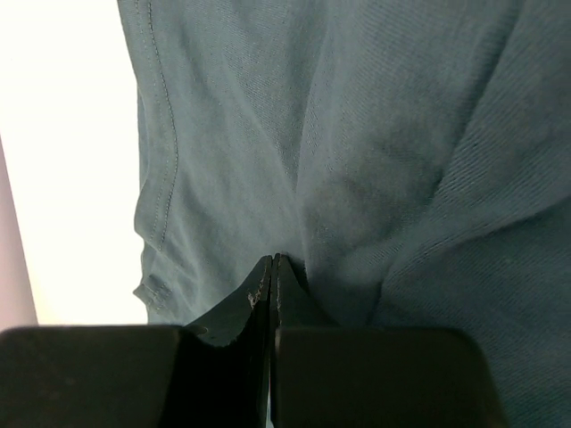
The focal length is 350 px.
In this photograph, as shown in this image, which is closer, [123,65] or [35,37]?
[123,65]

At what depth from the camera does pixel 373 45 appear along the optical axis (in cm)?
9.3

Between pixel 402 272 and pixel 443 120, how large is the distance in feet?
0.145

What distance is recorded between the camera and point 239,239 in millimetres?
170

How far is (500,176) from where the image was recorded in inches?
3.21

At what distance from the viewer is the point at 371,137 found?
98 millimetres

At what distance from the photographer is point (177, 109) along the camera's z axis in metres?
0.183

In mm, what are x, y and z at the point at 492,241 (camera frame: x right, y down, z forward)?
(52, 6, 89)

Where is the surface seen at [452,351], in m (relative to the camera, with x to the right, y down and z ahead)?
(0.015, 0.013, 0.032)

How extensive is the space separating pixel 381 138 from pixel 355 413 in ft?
0.263

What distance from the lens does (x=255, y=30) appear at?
0.429 feet

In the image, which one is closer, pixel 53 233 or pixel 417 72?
pixel 417 72

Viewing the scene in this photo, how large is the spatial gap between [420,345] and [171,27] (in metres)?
0.182

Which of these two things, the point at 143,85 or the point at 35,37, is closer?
the point at 143,85

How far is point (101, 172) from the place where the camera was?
279 mm

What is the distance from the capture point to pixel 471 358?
3.2 centimetres

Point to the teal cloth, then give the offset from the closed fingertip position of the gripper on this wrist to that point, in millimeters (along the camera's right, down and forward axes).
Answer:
(357, 134), offset (25, -43, -48)

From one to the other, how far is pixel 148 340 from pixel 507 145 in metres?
0.083
